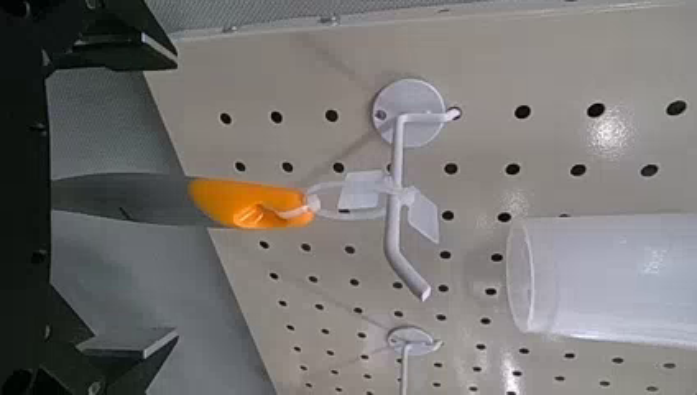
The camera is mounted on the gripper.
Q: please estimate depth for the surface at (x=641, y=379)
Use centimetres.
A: 24.3cm
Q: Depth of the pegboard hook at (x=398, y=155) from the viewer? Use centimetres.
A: 13.4cm
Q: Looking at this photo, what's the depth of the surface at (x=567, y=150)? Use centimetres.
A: 16.2cm
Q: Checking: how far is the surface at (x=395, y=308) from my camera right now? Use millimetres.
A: 247mm
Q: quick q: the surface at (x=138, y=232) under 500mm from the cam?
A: Yep
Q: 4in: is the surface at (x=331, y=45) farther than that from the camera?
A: Yep
